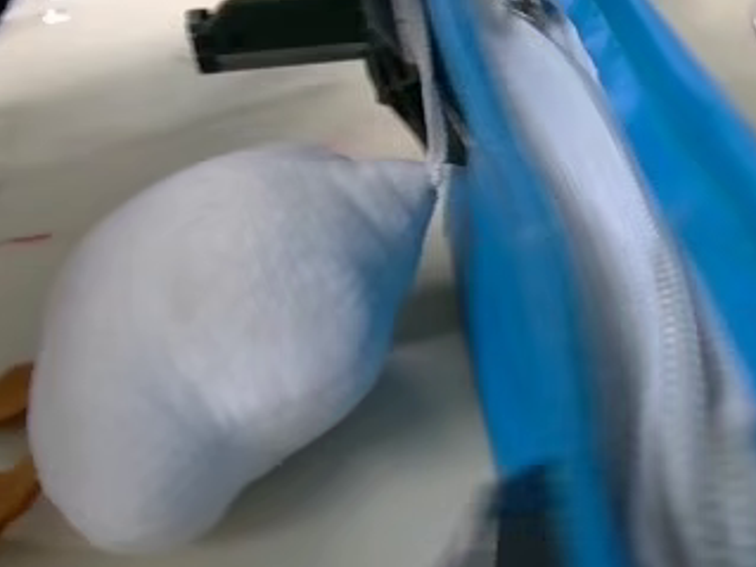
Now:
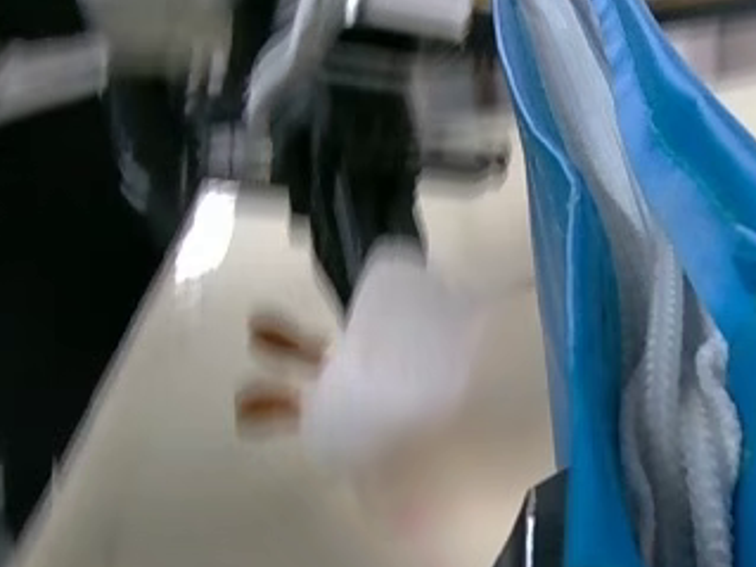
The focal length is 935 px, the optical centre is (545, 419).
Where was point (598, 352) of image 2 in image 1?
on the gripper
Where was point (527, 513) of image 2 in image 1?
on the gripper
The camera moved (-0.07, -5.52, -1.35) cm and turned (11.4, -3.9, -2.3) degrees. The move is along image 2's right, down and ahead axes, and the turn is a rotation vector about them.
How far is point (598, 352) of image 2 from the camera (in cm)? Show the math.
Match in image 1: it moves with the camera, so can't triangulate
Depth ≈ 8.0 cm
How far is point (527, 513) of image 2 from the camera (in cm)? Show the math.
Match in image 1: it moves with the camera, so can't triangulate
Depth ≈ 7.7 cm
